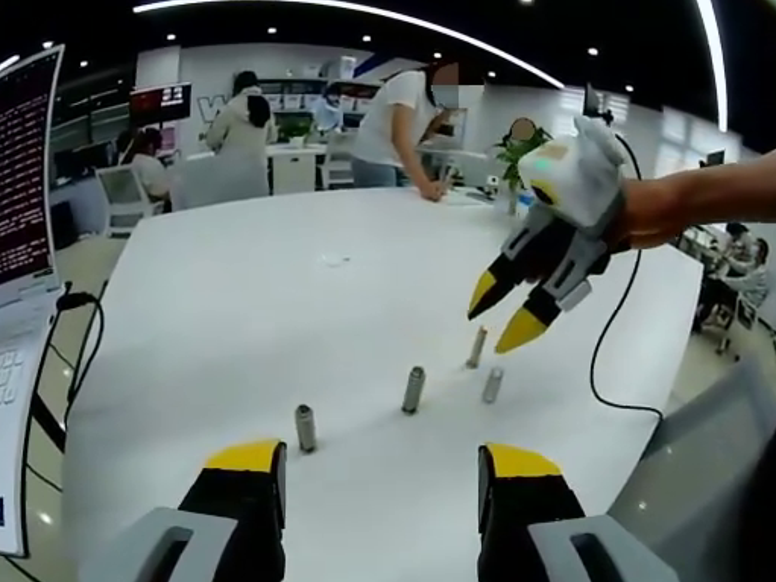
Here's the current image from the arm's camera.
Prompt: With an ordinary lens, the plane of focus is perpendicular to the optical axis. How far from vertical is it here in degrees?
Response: 29

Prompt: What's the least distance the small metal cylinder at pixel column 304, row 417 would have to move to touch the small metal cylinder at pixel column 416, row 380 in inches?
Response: 3.7

